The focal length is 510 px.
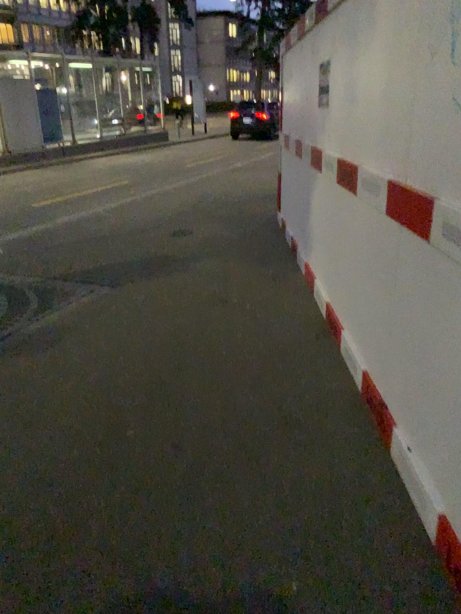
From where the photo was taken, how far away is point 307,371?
2916mm

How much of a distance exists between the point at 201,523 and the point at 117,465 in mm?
510

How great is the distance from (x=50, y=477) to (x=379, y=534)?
4.37 ft

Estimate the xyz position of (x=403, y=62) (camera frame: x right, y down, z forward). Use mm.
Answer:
(664, -910, 1946)

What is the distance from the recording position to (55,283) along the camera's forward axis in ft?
15.0

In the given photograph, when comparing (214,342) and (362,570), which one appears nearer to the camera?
(362,570)

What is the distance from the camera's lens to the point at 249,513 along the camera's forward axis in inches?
75.4

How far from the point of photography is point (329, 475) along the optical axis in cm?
209

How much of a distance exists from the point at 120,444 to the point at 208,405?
0.50m

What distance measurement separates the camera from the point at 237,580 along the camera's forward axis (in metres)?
1.64

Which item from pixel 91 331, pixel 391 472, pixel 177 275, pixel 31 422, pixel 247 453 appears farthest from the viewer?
pixel 177 275

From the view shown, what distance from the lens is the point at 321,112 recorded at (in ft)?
11.8

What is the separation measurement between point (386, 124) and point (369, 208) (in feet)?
1.39

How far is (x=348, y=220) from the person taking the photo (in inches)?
116

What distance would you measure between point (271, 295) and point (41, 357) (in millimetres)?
1798

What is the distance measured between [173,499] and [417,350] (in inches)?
43.4

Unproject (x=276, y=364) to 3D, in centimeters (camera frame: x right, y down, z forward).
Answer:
(28, 38, 301)

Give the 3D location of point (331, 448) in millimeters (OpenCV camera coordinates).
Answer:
(450, 656, 2250)

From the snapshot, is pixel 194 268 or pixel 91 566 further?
pixel 194 268

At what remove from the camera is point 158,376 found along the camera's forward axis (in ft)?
9.56

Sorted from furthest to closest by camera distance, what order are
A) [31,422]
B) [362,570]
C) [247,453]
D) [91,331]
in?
[91,331]
[31,422]
[247,453]
[362,570]

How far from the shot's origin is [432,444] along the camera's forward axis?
5.86 ft

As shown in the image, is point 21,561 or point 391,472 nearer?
point 21,561
